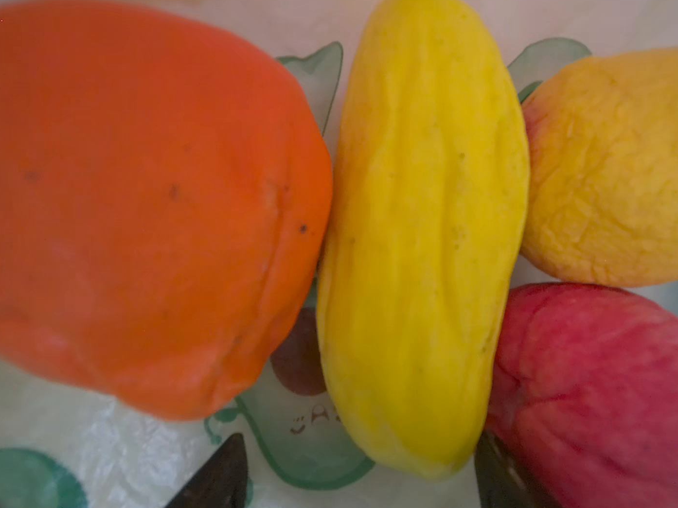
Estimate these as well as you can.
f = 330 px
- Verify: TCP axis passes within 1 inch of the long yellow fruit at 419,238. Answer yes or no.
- No.
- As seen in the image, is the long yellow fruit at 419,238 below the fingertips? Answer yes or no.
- No.
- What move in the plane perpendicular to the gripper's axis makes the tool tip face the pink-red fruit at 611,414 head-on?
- Right: 2.2 inches and up: 1.0 inches.
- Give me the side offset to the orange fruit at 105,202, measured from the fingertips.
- Left: 1.6 inches.
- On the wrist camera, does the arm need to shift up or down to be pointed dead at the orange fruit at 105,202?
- Up.
